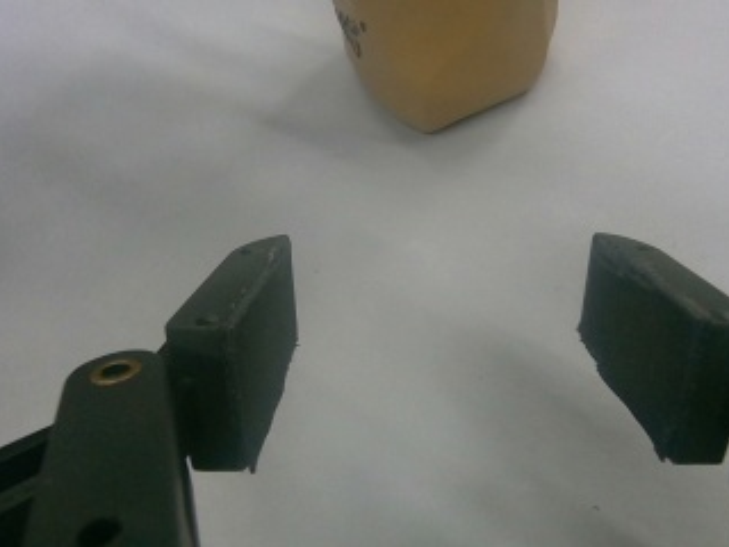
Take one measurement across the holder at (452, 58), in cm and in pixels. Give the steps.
Physical size ≈ 6.3 cm
Opposite edges: (354, 66), (543, 66)
Size in the image = 543 − 354 = 189 px
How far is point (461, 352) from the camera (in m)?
0.133
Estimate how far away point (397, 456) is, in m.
0.122
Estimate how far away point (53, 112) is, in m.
0.222
